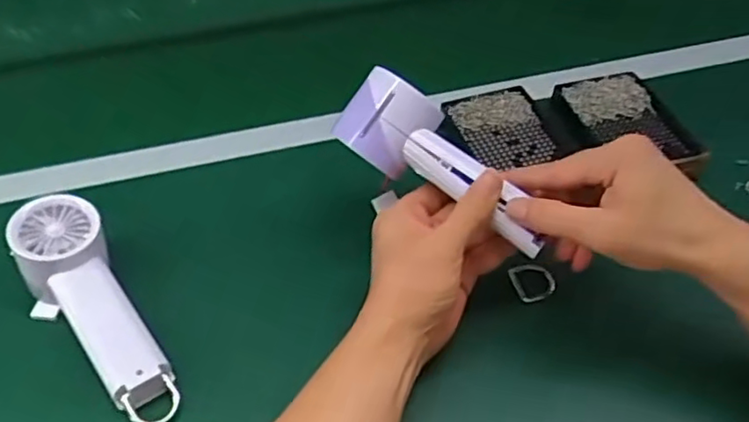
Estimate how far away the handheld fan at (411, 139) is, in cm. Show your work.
Edge pixels: (348, 102), (544, 245)
Real size: about 17.2 cm
Apparent size = sqrt((544 - 348)^2 + (245 - 102)^2) = 243 px
Focal length: about 640 px
Depth = focal length * real size / apparent size = 640 * 17.2 / 243 = 45.3 cm
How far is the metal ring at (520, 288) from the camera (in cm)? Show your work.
Edge pixels: (522, 264), (540, 301)
Real size: about 3.2 cm
Apparent size = sqrt((540 - 522)^2 + (301 - 264)^2) = 41 px
Depth = focal length * real size / apparent size = 640 * 3.2 / 41 = 50.0 cm
